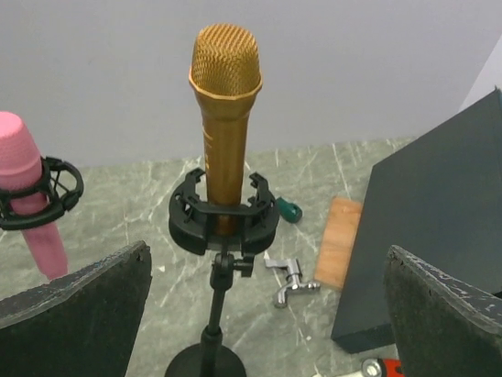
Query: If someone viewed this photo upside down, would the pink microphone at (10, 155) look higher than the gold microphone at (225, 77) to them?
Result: Yes.
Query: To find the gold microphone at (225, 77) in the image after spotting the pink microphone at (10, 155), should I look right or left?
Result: Right.
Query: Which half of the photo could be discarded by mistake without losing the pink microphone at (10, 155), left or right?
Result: Right.
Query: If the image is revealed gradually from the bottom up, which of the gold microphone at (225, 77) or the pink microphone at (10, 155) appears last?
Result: The gold microphone.
